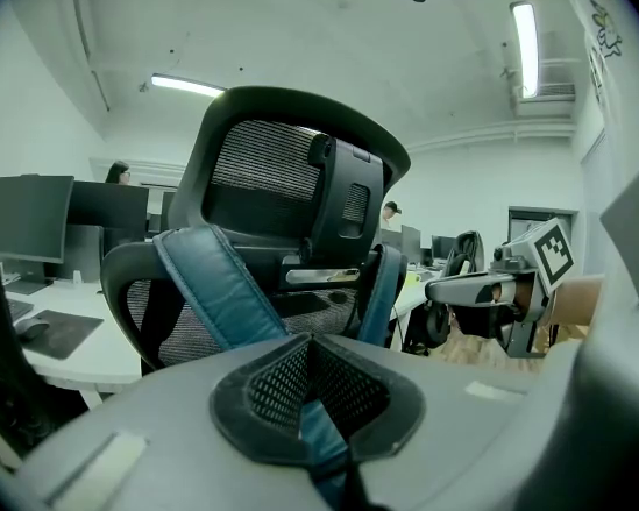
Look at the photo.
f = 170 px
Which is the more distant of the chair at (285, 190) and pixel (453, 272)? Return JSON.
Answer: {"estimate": "pixel (453, 272)"}
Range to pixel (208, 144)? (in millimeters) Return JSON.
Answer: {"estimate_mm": 146}
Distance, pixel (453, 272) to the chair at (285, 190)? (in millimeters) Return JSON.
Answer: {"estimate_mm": 1181}
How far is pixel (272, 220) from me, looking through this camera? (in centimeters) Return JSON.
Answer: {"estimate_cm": 20.3}
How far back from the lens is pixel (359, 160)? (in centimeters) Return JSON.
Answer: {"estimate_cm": 14.5}
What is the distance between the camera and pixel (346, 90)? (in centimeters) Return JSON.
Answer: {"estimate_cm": 197.0}
